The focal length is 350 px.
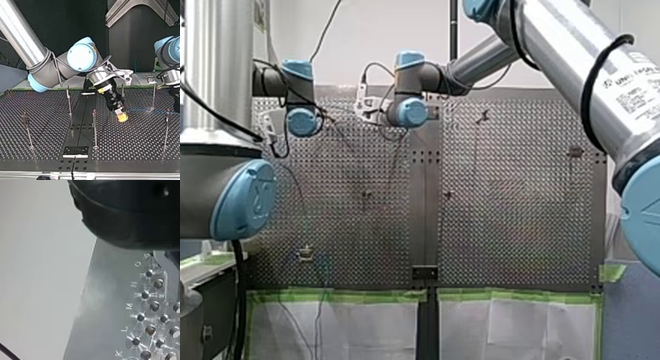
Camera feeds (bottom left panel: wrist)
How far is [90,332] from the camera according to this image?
0.968 feet

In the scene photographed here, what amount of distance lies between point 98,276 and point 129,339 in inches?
2.74

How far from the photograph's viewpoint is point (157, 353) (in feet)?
0.853

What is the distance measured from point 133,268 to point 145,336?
64 mm

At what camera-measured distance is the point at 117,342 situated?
28.0cm

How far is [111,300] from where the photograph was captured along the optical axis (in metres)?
0.301

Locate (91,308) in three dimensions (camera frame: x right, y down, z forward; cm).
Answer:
(0.2, 3.3, 30.6)

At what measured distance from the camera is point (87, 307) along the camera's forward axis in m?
0.308

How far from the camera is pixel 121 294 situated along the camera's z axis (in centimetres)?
29.9

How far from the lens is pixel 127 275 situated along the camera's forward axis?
305mm

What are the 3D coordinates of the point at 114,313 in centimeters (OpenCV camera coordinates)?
(2.0, 3.6, 29.4)

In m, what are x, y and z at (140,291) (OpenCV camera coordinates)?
(0.042, 0.018, 0.292)

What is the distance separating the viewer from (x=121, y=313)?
0.954ft

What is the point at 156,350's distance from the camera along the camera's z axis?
261 millimetres

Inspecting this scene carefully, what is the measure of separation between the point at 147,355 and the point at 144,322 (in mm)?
27
